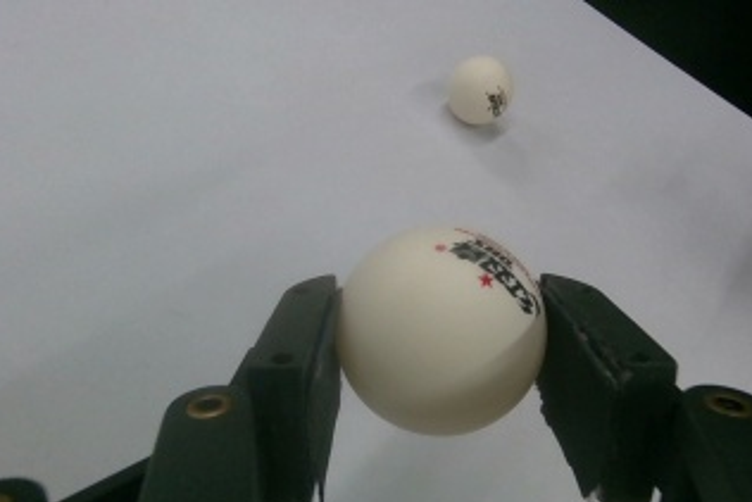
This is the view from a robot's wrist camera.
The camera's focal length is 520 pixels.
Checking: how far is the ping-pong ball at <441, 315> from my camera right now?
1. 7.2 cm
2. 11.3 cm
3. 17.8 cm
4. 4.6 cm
1
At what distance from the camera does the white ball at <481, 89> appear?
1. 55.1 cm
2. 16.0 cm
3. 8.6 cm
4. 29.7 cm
4
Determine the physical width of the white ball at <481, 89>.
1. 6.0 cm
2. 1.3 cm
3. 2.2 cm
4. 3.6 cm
4
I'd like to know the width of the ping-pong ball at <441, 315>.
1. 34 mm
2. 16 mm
1
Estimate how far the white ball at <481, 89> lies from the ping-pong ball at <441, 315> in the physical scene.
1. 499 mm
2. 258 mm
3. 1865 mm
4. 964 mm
2
